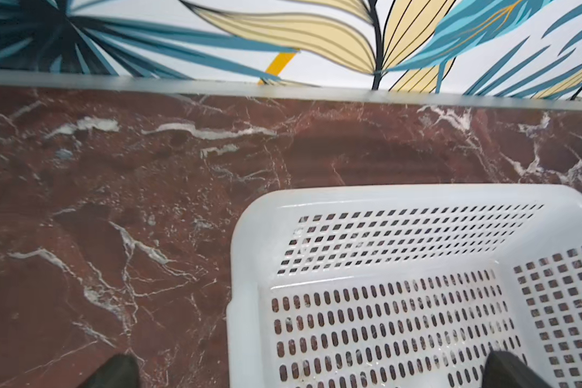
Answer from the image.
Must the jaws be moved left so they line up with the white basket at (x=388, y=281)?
no
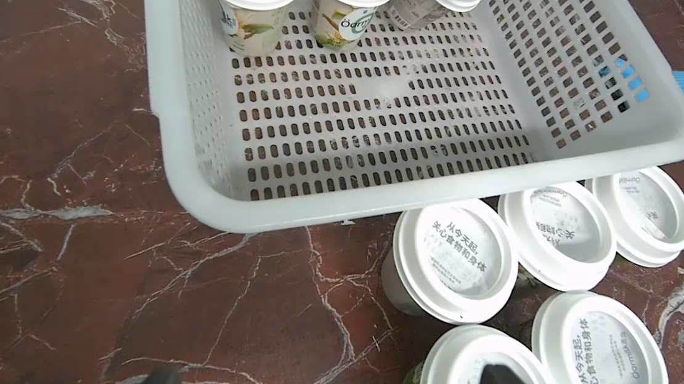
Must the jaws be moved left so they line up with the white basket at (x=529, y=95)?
no
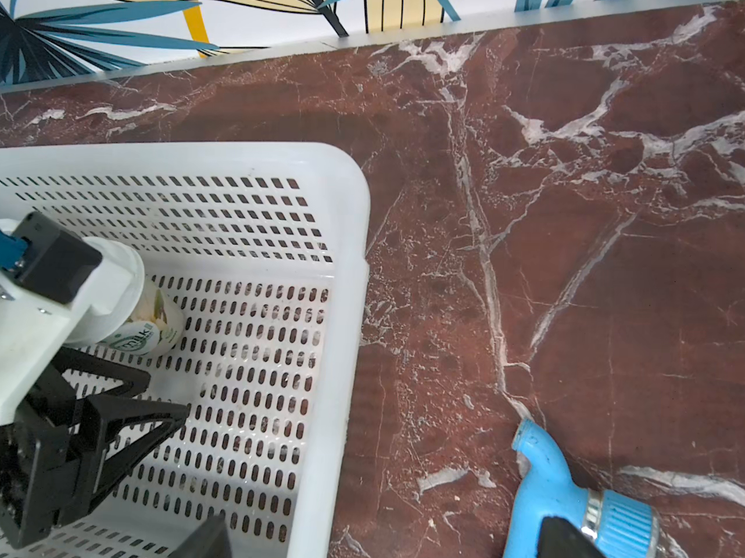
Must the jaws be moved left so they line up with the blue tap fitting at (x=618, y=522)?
no
